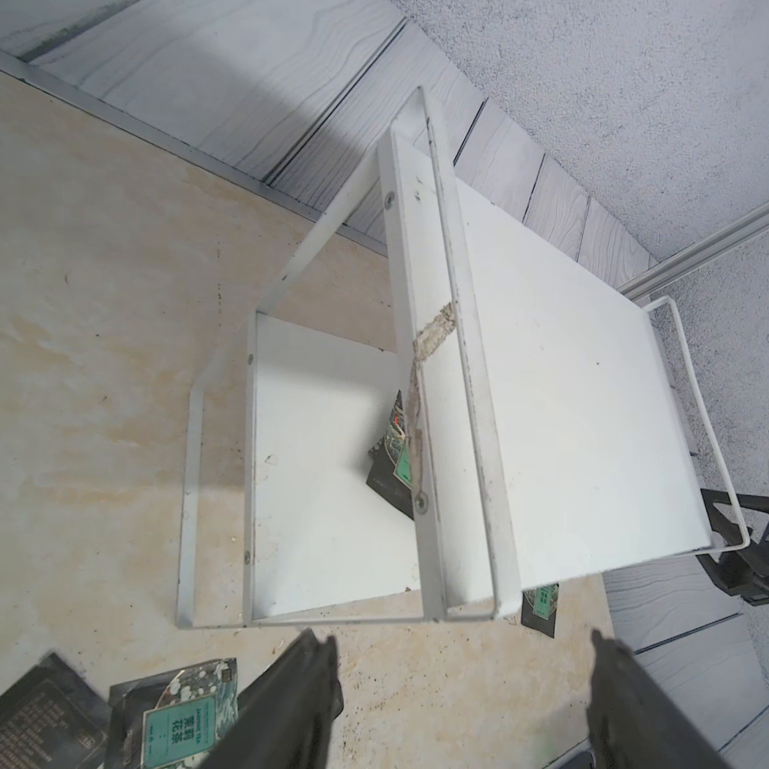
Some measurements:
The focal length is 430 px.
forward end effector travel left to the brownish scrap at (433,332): 4.3 inches
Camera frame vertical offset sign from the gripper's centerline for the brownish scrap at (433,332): up
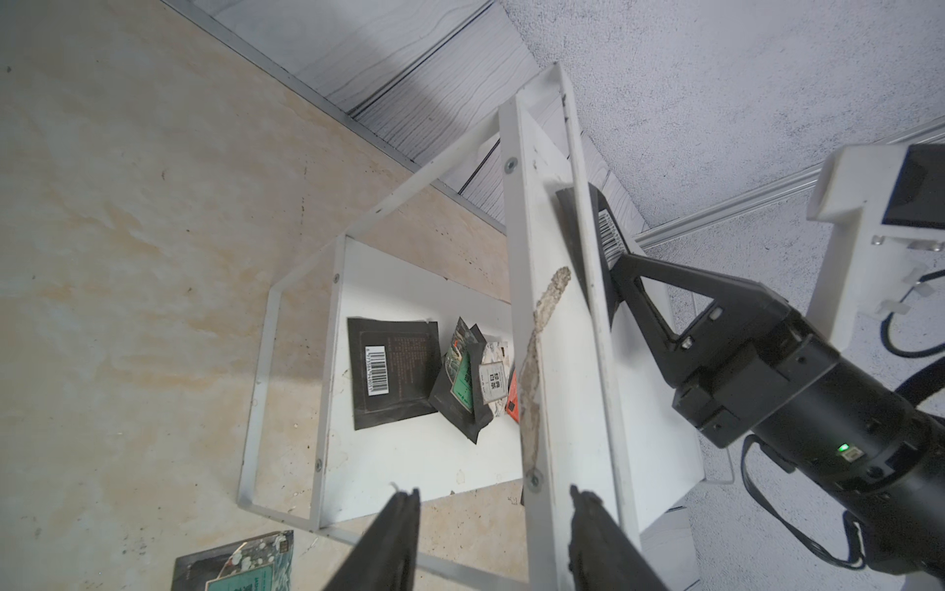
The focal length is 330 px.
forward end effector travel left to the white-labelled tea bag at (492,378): 8.7 inches
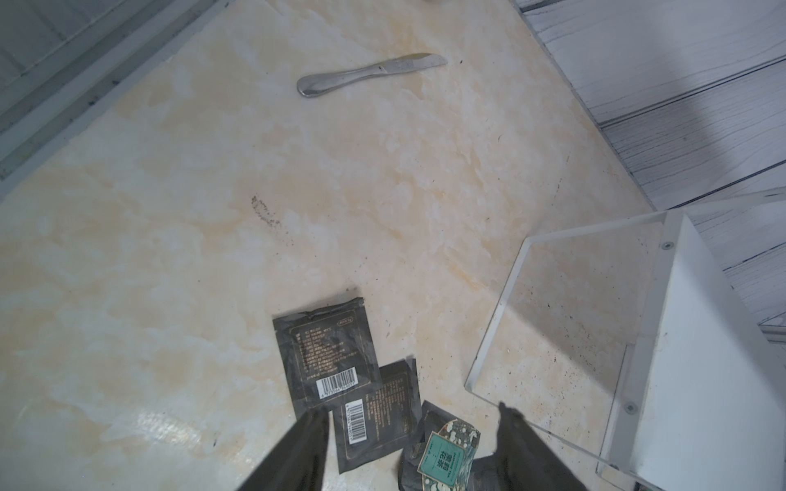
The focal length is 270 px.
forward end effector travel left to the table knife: 11.0 inches
